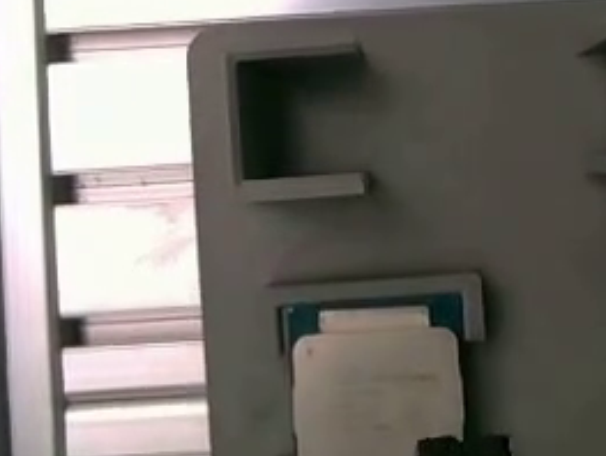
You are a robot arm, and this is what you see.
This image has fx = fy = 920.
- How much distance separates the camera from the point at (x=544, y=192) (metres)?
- Maybe 0.246 metres.
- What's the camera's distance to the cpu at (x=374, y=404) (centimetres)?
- It's about 23.9 centimetres away.
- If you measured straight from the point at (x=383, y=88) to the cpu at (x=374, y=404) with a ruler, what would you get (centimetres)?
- It's about 8.3 centimetres.
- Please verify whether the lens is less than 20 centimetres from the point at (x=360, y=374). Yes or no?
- No.
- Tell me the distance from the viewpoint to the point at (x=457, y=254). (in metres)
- That's 0.250 metres.
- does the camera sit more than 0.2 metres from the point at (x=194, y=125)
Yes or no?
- Yes.
